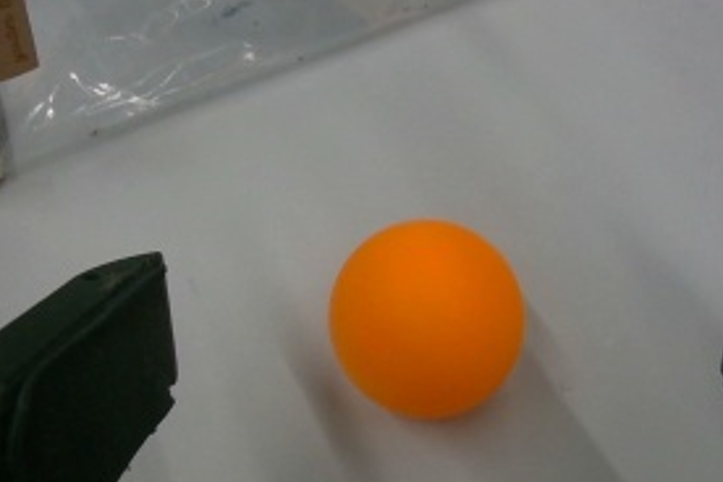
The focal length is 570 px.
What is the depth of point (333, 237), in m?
0.149
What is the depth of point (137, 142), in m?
0.163
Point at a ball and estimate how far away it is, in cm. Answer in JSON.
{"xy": [428, 315], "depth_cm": 10.2}
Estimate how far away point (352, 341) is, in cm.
11.0
